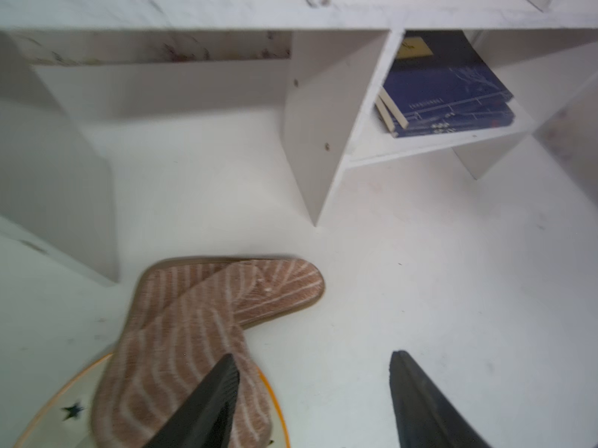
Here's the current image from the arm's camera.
Should the hand be moved left or right to match up with the striped tan-pink cloth seen at [195, 301]? Tell me briefly. Looks like left.
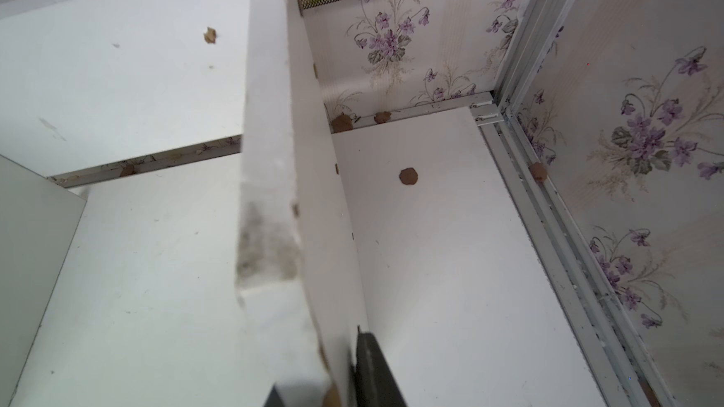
Should the hand be moved left or right to match up with the small brown crumb seen at [407, 176]? Tell me briefly. Looks like right.
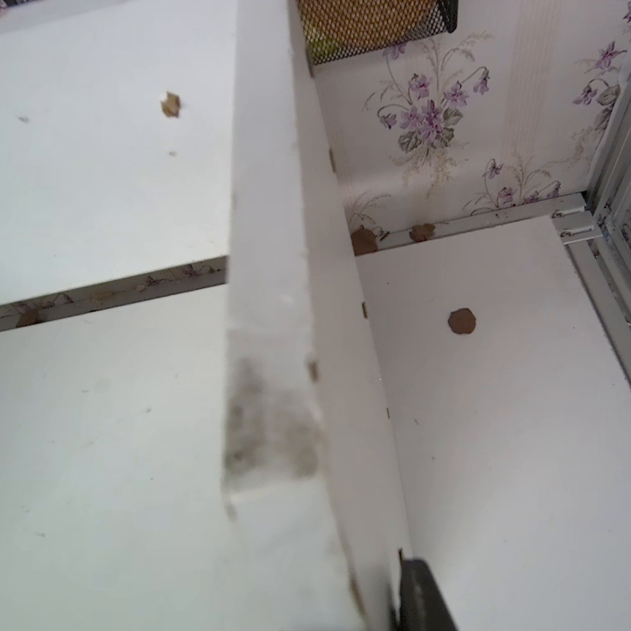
Should the hand be moved left or right to match up with the small brown crumb seen at [463, 320]? Tell me briefly. Looks like right.
